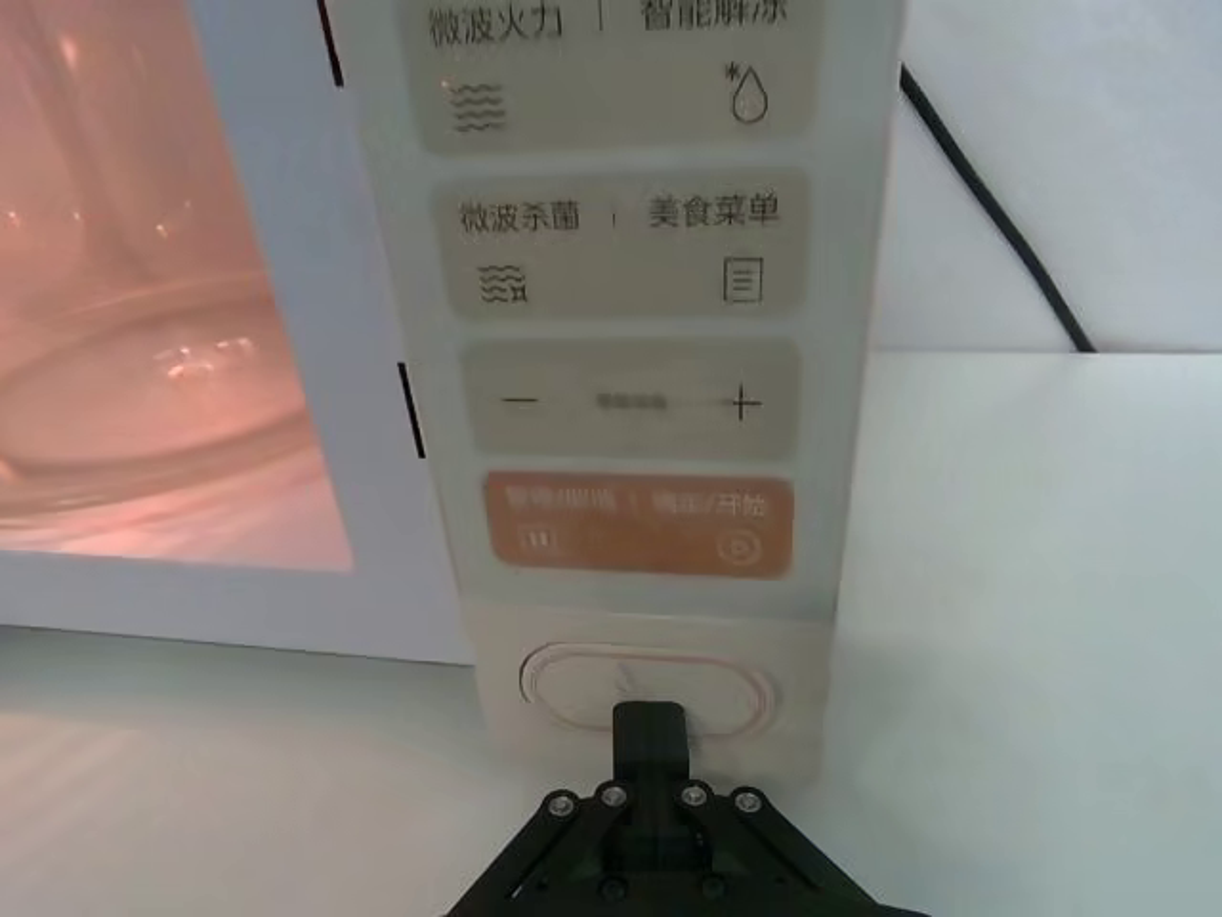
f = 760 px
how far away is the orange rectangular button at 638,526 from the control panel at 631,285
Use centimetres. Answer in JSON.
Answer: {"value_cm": 4.9}
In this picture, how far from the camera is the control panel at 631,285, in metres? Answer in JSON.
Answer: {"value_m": 0.123}
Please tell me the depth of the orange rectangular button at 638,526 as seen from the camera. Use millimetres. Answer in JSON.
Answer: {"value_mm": 149}
